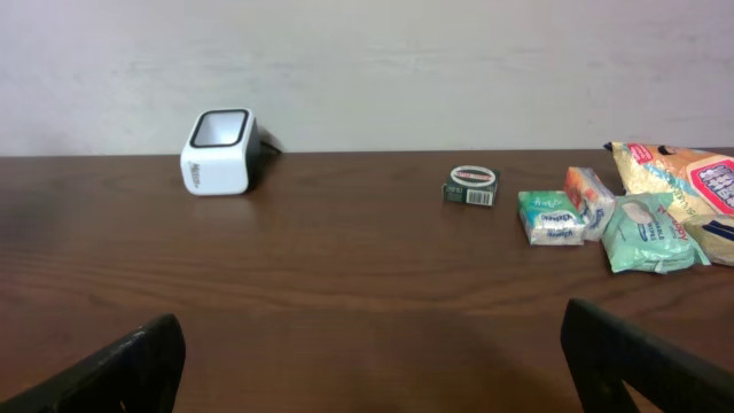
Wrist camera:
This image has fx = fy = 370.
- In terms of depth, which comes first from the camera: pixel (x=166, y=220) or pixel (x=467, y=59)?
A. pixel (x=166, y=220)
B. pixel (x=467, y=59)
- A. pixel (x=166, y=220)
- For this photo, is pixel (x=623, y=56) or pixel (x=522, y=273) closer to the camera?
A. pixel (x=522, y=273)
B. pixel (x=623, y=56)
- A. pixel (x=522, y=273)
- From the camera, how far is pixel (x=454, y=104)?
A. 1.171 m
B. 0.273 m
C. 0.132 m
D. 0.566 m
- D. 0.566 m
- Which object lies further away from the lens, pixel (x=575, y=107) or pixel (x=180, y=392)?
A. pixel (x=575, y=107)
B. pixel (x=180, y=392)
- A. pixel (x=575, y=107)
